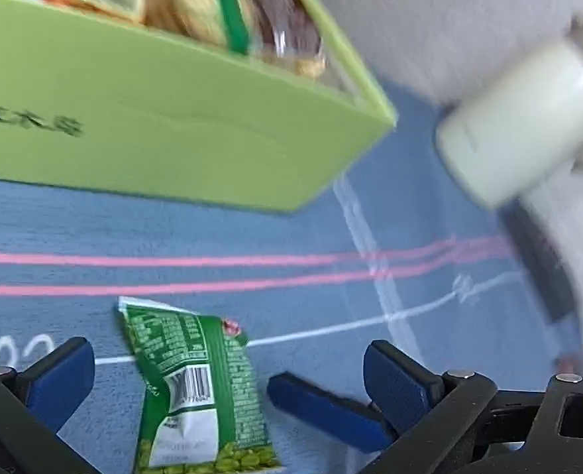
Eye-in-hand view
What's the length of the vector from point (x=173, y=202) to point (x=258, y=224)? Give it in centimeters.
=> 5.6 cm
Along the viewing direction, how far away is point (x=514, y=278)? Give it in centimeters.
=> 52.4 cm
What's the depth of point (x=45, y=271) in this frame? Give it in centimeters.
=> 18.2 cm
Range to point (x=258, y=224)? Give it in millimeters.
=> 286 mm
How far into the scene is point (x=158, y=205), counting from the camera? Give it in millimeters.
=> 243 mm
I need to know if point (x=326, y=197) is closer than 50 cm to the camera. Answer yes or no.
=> yes
